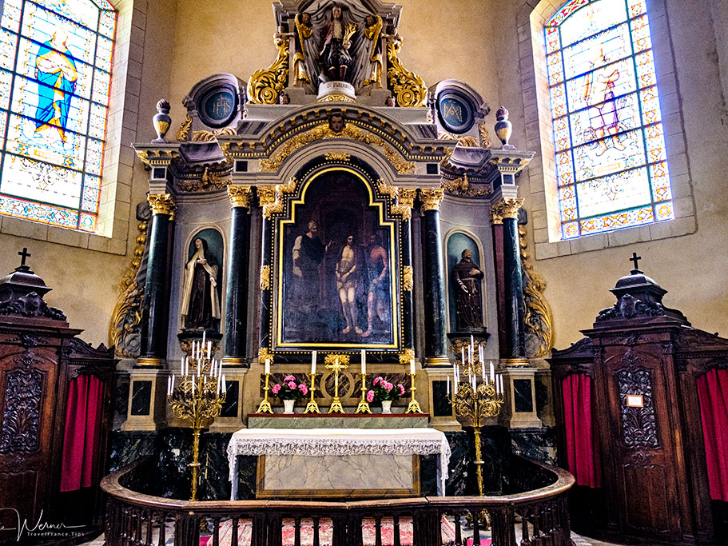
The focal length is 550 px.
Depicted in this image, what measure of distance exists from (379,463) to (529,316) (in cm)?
405

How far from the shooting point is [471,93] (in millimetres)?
10747

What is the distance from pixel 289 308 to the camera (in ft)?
27.9

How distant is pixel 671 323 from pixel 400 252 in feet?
12.8

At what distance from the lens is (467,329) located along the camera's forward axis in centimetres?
904

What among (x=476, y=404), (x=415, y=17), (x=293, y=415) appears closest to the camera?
(x=476, y=404)

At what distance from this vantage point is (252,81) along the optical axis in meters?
9.44

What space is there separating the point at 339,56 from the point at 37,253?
18.9ft

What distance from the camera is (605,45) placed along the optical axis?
33.2ft

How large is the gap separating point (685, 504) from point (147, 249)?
28.4ft

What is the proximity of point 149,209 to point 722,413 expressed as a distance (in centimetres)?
915

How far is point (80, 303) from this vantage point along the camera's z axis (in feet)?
29.0

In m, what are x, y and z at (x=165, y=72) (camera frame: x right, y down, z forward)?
(-3.90, -3.93, 10.76)

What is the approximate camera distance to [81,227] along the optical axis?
30.8 feet

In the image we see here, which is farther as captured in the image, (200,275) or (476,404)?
(200,275)

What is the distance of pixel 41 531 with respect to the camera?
6.54 m

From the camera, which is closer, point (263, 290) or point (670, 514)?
point (670, 514)

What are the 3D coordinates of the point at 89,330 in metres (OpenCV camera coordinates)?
(-4.45, 0.93, 8.86)

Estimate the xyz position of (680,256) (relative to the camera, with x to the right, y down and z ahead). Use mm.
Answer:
(4739, -251, 8288)

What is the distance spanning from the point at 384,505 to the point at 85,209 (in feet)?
25.6

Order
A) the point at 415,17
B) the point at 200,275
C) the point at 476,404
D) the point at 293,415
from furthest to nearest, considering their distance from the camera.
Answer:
the point at 415,17 > the point at 200,275 > the point at 293,415 > the point at 476,404

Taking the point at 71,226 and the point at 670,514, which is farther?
the point at 71,226

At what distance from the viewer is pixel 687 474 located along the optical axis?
652cm
